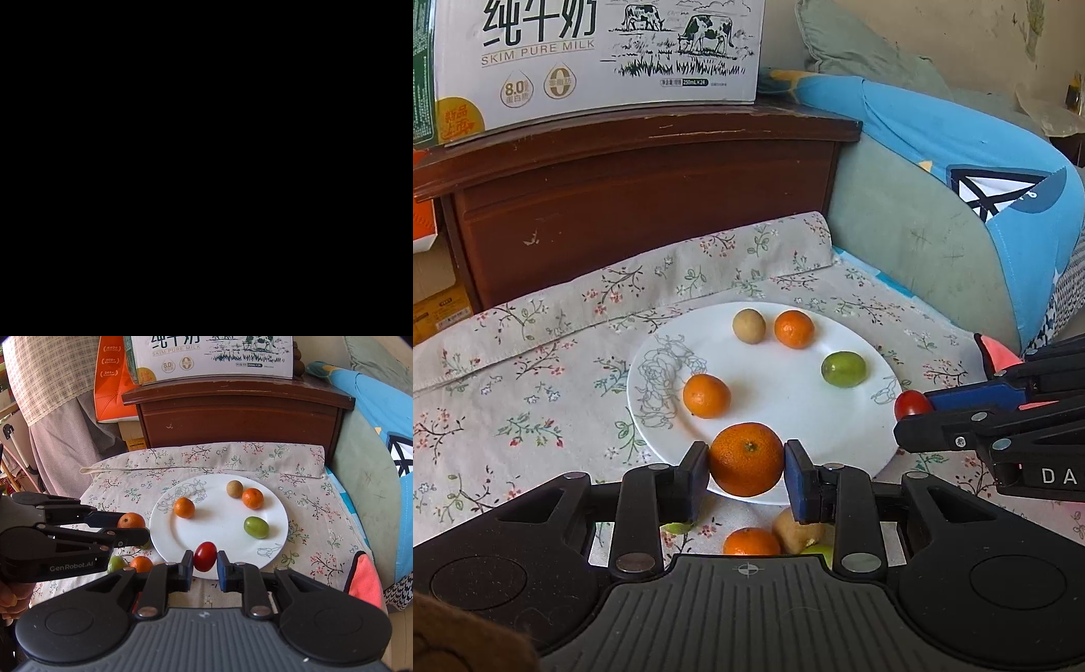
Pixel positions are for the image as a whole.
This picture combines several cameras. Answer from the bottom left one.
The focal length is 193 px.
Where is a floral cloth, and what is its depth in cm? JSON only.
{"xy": [310, 517], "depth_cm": 28.3}
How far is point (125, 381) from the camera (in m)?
0.420
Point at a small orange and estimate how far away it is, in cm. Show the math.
Location: (184, 507)
Opposite edges: (173, 505), (195, 510)
Span in pixels = √((195 - 173)² + (510 - 505)²) = 23 px
Actual span ≈ 3.3 cm
Depth = focal length × actual span / span in pixels = 193 × 3.3 / 23 = 27.7 cm
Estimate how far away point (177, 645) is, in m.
0.042
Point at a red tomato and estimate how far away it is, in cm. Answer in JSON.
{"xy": [205, 556], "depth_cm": 13.3}
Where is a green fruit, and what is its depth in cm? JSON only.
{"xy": [256, 527], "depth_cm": 24.4}
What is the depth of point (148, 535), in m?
0.186
